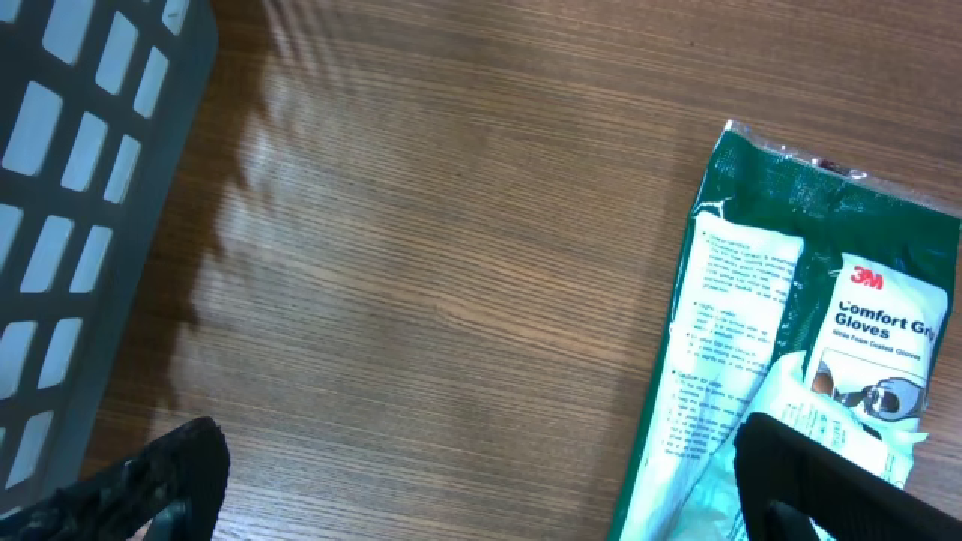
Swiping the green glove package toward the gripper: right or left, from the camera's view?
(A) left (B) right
(A)
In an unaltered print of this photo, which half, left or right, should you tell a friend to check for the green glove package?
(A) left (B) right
(B)
